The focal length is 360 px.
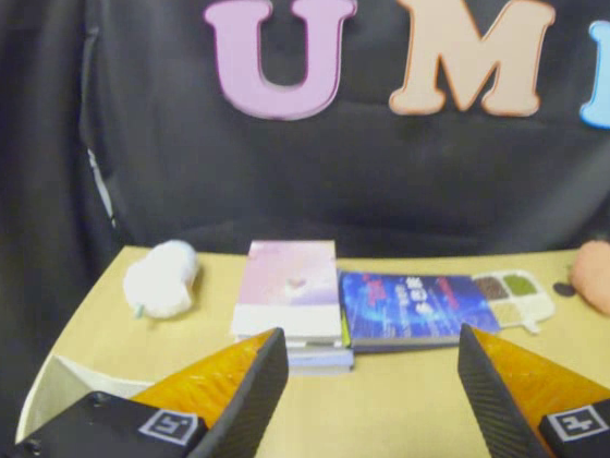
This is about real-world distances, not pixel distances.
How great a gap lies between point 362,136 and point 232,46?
0.358 m

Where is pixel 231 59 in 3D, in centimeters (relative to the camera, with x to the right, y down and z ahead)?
(-17.1, -39.3, 65.7)

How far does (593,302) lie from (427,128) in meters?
0.561

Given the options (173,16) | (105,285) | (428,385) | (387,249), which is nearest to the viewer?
(428,385)

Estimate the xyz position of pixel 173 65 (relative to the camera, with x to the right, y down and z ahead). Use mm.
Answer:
(-307, -391, 672)

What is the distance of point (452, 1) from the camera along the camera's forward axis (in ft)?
1.741

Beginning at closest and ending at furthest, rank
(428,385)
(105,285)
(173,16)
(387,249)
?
(428,385) → (173,16) → (105,285) → (387,249)

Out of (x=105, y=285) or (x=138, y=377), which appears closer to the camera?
(x=138, y=377)

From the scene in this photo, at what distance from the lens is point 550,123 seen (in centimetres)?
65.0

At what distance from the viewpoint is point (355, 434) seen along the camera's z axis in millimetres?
403

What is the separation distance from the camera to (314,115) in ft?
2.331

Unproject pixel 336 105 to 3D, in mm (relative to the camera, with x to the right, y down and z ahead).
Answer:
(56, -290, 694)

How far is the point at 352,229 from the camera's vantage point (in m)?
0.862

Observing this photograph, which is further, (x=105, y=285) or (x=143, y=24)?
(x=105, y=285)

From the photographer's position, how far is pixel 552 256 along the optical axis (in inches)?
29.85

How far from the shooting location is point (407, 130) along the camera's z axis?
2.319 feet

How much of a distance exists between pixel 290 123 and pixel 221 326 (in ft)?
1.575

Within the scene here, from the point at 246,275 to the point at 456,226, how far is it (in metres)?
0.533

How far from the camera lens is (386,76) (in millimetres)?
646

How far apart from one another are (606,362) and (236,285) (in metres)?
0.743

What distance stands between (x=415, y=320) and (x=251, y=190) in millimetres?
496

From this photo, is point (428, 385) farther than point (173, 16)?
No

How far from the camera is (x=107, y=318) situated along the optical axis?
622 millimetres
